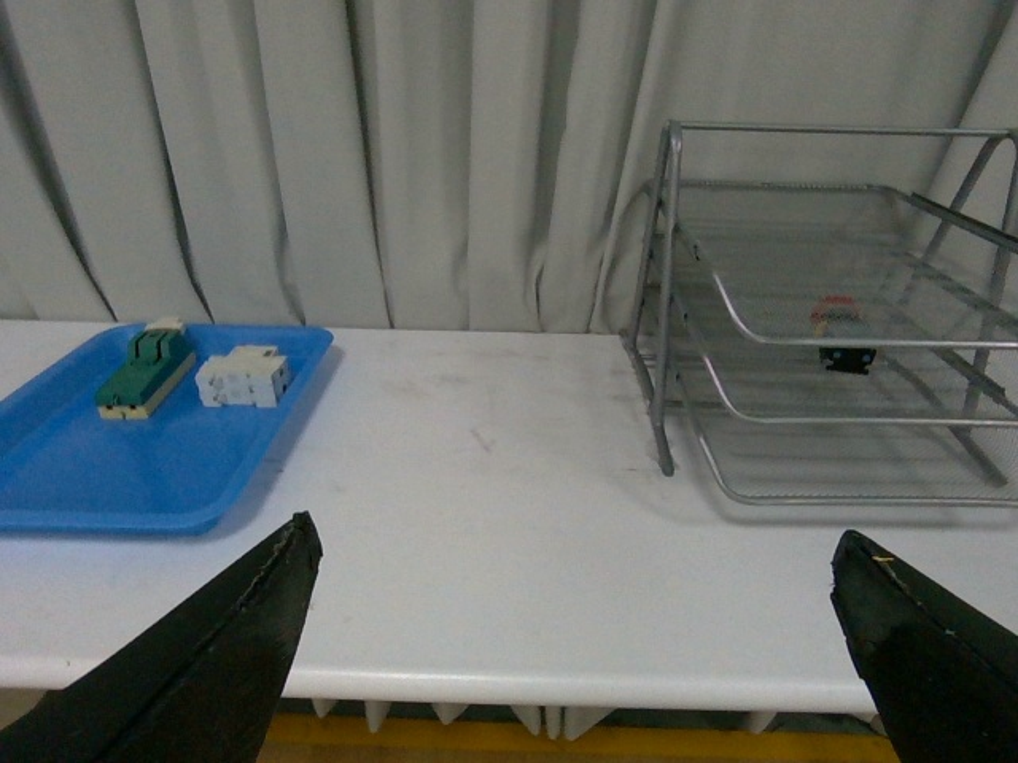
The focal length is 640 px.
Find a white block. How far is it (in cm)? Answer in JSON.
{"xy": [244, 377], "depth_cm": 59.1}
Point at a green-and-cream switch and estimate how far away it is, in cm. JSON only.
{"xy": [145, 367], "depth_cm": 61.3}
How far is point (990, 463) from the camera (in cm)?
56.0
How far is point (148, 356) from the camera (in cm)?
62.4
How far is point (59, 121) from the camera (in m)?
0.62
